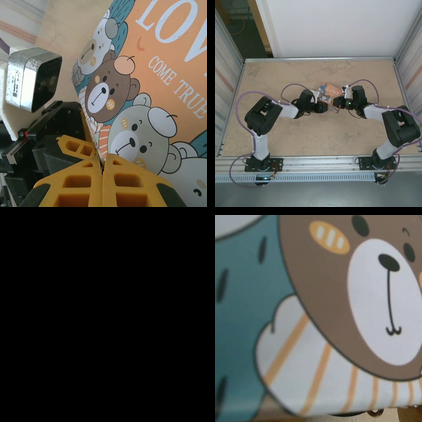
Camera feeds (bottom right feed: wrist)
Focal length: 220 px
The three-part move needed to put the fingertips on the box @ (338,293) is 0.003m to the left, 0.055m up and 0.022m back.
